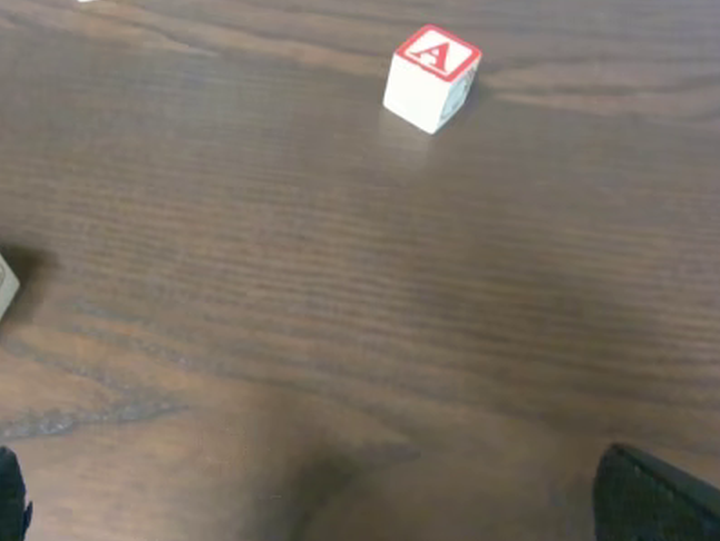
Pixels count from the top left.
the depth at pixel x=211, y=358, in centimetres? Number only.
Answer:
21
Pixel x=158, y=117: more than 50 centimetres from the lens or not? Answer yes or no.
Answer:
no
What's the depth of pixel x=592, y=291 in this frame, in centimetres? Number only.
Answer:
25
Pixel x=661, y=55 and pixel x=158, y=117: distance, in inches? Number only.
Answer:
11
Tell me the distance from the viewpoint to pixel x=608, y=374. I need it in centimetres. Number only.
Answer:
23
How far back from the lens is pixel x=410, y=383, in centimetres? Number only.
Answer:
21
